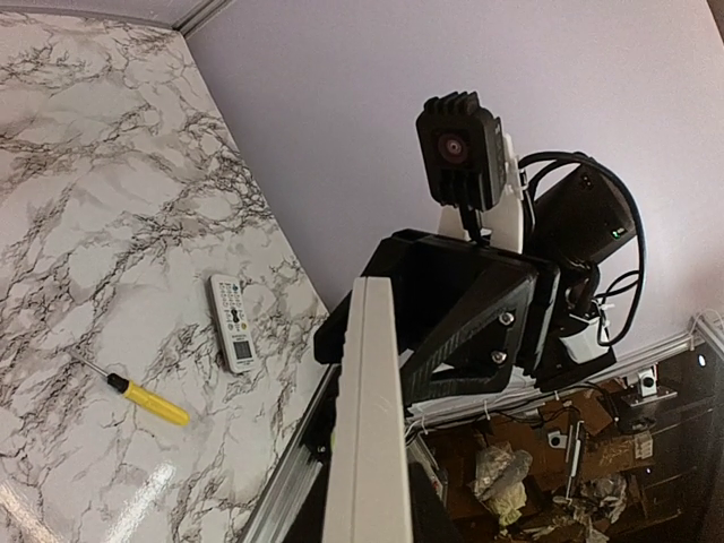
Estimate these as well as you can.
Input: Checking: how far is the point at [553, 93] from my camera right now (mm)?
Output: 541
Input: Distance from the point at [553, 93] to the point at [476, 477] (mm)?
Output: 1899
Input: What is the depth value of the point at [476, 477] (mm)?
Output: 1817
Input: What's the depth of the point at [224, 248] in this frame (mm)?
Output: 535
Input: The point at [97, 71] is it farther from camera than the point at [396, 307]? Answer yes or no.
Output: Yes
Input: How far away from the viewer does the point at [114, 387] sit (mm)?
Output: 300
